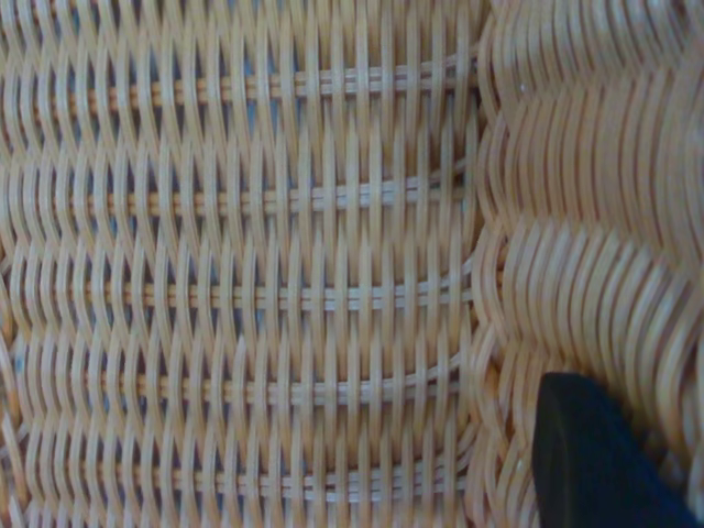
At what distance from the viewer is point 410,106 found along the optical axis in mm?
150

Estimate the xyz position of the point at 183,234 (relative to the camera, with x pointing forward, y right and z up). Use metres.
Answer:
(0.168, -0.044, 0.009)

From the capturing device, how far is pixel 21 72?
0.168 meters

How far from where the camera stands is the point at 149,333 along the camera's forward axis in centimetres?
17.3

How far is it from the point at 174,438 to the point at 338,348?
0.051 metres

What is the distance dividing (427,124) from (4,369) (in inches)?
5.01

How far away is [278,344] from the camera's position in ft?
0.548

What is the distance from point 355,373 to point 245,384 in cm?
2.9

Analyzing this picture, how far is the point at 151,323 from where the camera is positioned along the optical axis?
17.3 centimetres

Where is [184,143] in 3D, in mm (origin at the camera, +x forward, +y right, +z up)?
(163, -42, 31)

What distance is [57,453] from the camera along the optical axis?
18.3 cm

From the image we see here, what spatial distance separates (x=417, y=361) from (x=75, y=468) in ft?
0.320

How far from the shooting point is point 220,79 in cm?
15.8

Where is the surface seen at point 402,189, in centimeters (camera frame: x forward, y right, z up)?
(15.4, 1.0, 1.9)

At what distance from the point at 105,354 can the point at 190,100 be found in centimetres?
7.0

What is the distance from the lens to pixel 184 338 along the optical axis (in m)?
0.171

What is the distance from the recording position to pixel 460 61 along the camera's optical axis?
0.147 meters

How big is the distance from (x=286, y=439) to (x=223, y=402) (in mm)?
19
